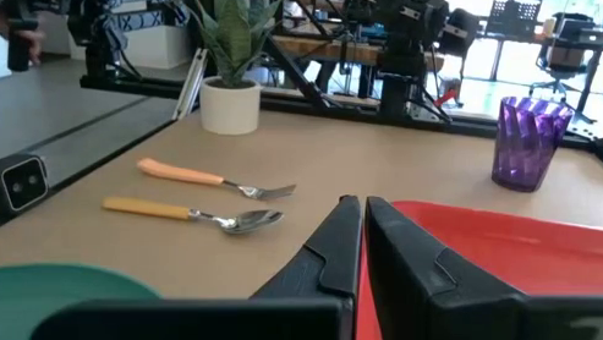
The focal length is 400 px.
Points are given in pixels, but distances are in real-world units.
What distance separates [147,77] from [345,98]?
43.8 centimetres

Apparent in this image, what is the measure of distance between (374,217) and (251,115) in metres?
0.597

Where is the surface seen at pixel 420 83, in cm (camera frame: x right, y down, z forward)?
(22.0, -16.0, 71.6)

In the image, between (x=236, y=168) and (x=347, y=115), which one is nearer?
(x=236, y=168)

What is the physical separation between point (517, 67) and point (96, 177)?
4779mm

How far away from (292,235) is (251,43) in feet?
1.141

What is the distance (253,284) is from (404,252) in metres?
0.285

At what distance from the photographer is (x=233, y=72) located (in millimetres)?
652

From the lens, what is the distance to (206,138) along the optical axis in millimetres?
641

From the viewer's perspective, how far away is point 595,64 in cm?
389.9

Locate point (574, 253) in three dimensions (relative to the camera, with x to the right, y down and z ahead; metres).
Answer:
(0.282, 0.087, 0.393)

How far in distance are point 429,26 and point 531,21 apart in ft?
14.147

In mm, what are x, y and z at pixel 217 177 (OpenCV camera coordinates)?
(-102, 9, 497)

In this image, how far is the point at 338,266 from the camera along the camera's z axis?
68 mm

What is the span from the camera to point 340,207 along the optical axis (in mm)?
97

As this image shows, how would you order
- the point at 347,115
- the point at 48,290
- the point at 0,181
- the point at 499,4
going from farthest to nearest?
the point at 499,4 > the point at 347,115 > the point at 0,181 > the point at 48,290

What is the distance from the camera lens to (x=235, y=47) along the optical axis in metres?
0.620

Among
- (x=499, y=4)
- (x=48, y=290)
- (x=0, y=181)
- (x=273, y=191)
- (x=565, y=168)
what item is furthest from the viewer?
(x=499, y=4)

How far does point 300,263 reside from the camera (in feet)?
0.226

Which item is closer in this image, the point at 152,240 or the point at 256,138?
the point at 152,240

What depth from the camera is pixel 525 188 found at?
0.527m

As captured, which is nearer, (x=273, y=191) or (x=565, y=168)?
(x=273, y=191)

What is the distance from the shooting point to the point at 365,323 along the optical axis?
0.931 ft
